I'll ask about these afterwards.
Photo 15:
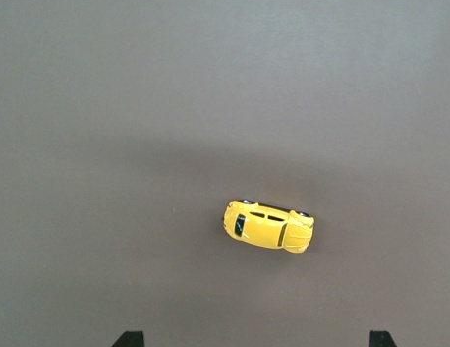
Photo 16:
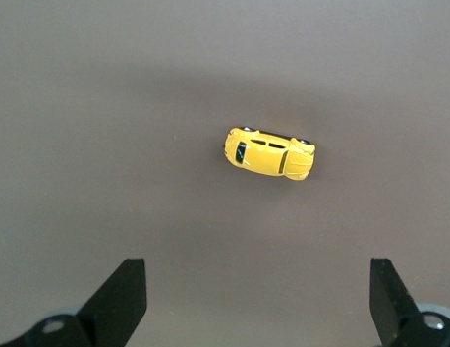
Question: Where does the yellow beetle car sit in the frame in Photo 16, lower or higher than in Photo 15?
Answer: higher

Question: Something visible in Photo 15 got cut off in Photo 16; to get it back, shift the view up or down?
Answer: up

